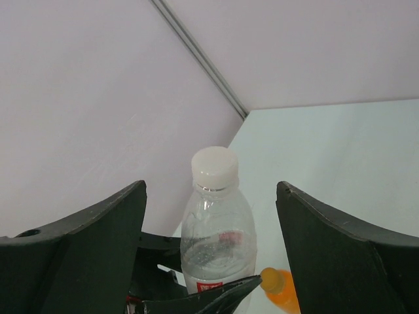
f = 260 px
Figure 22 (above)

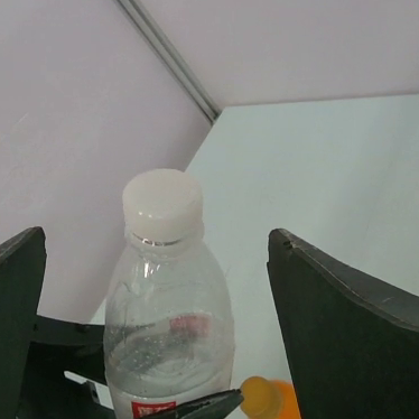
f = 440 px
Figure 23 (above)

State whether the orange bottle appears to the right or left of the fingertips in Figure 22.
Right.
